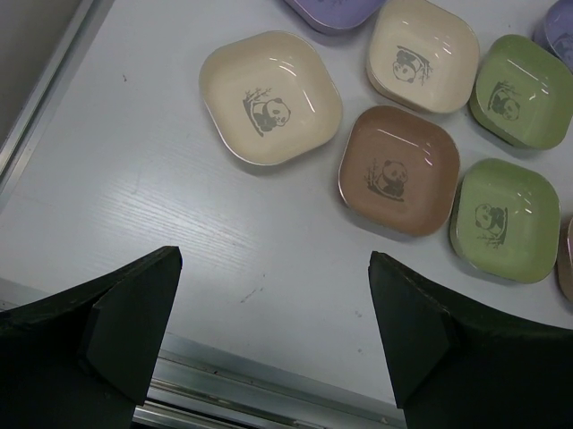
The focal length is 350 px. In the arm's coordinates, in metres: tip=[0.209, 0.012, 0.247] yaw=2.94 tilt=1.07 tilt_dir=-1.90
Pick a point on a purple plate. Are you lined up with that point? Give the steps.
Purple plate: at (331, 17)
Spot straight below the gripper: (234, 269)
Gap right in the image ≈ 0.110 m
Gap up in the image ≈ 0.314 m
Image right, in the arm's axes = (cos(yaw), sin(yaw)) = (cos(2.94), sin(2.94)) = (-0.980, 0.200)
Image up, in the arm's axes = (-sin(yaw), cos(yaw)) = (-0.200, -0.980)
Move = gap right × image right + gap up × image up = 0.110 × (-0.980, 0.200) + 0.314 × (-0.200, -0.980) = (-0.171, -0.286) m
Goal = tip + move = (0.209, 0.012) + (-0.171, -0.286) = (0.038, -0.274) m
Length of the move = √((-0.171)² + (-0.286)²) = 0.333 m
Lined up (within 0.02 m)? 0.333 ≥ 0.02, so no
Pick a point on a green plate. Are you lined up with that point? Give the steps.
Green plate: at (504, 228)
Spot straight below the gripper: (234, 269)
Gap right in the image ≈ 0.349 m
Gap up in the image ≈ 0.057 m
Image right, in the arm's axes = (cos(yaw), sin(yaw)) = (cos(2.94), sin(2.94)) = (-0.980, 0.200)
Image up, in the arm's axes = (-sin(yaw), cos(yaw)) = (-0.200, -0.980)
Move = gap right × image right + gap up × image up = 0.349 × (-0.980, 0.200) + 0.057 × (-0.200, -0.980) = (-0.353, 0.014) m
Goal = tip + move = (0.209, 0.012) + (-0.353, 0.014) = (-0.144, 0.026) m
Length of the move = √((-0.353)² + 0.014²) = 0.353 m
Lined up (within 0.02 m)? 0.353 ≥ 0.02, so no
